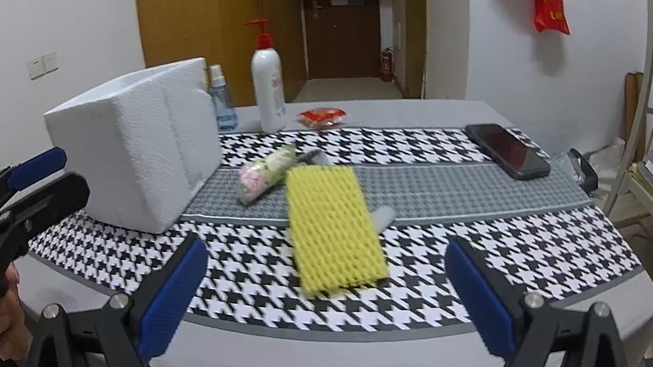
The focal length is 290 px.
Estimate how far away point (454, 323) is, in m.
0.172
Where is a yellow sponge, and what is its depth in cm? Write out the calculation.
Location: (334, 229)
Edges: (290, 235), (369, 216)
Size in pixels = sqrt((369 - 290)**2 + (235 - 216)**2) = 81 px
Real size ~ 7.0 cm
Depth = focal length * real size / size in pixels = 290 * 7.0 / 81 = 25.1 cm
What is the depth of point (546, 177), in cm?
31.8
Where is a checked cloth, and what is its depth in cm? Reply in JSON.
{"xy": [487, 237], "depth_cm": 24.6}
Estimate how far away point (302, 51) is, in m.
3.636
